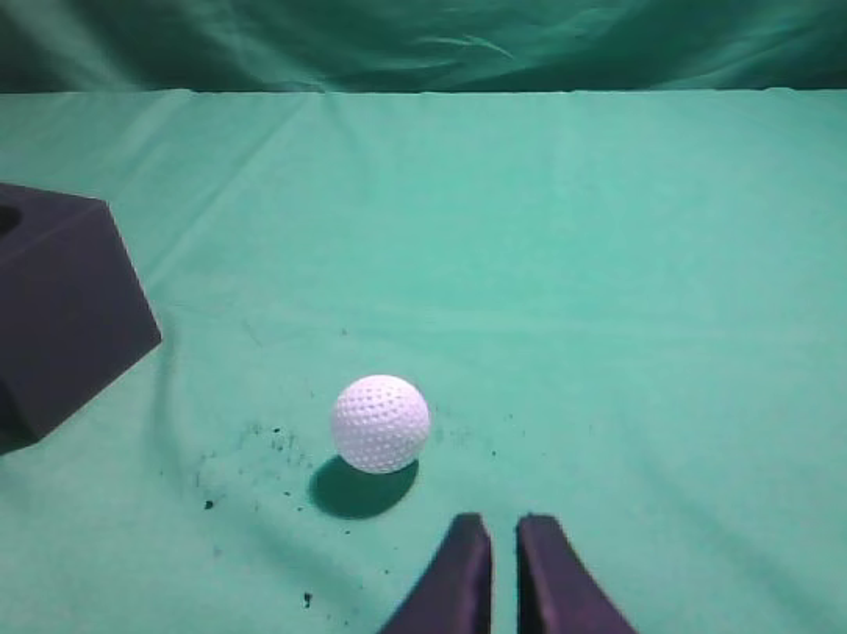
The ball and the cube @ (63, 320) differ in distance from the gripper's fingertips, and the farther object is the cube.
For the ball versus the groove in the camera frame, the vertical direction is down.
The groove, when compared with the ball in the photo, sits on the left.
